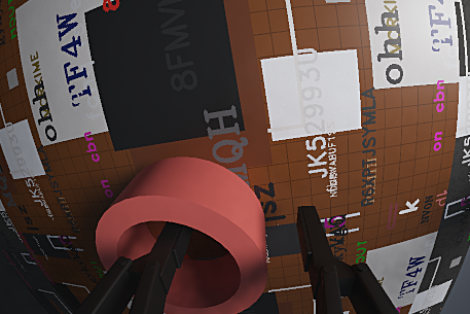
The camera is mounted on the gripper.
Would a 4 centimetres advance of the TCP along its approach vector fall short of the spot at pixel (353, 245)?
Nope.
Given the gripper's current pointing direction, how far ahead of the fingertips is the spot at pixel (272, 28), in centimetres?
~2.3 centimetres.
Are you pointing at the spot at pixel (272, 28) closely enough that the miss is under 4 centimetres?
Nope.
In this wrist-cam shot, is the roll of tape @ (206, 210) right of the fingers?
Nope.
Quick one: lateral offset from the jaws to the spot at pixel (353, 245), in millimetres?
Right by 83 millimetres.
